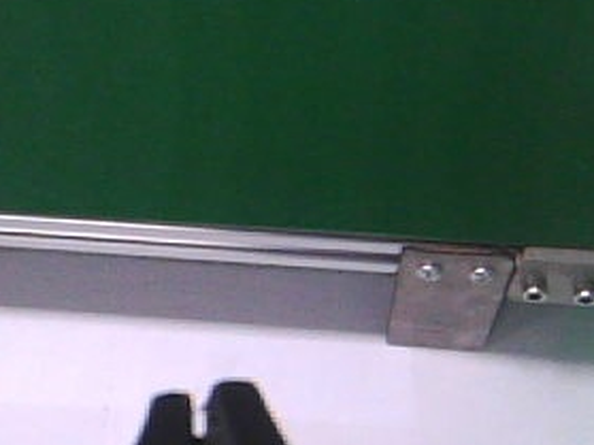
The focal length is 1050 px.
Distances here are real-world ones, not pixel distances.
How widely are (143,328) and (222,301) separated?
0.031m

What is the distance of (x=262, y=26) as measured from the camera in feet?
1.176

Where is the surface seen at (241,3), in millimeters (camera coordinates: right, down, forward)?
(-19, -77, 363)

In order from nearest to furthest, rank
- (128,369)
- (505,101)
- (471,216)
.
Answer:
(471,216) < (505,101) < (128,369)

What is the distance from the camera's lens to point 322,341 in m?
0.379

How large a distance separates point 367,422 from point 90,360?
9.9 centimetres

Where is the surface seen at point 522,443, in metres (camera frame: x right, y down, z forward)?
(0.074, 0.073, 0.363)

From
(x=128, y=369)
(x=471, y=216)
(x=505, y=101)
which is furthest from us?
(x=128, y=369)

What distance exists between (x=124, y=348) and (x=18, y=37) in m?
0.116

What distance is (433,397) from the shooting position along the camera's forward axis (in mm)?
370

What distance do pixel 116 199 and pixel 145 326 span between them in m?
0.072

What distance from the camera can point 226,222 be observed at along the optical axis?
1.051 ft

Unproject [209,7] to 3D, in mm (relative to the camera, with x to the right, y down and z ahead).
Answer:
(-30, -75, 362)

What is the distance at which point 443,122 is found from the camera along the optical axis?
0.341m

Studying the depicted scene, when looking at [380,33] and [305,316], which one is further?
[305,316]

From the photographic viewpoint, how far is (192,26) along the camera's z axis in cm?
35.8

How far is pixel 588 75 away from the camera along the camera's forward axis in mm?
351

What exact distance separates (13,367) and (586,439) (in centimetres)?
19.7

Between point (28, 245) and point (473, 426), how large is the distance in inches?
6.33

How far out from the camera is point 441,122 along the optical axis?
0.341 m

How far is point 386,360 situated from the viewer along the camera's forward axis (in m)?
0.376

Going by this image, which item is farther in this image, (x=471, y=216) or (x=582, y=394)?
(x=582, y=394)
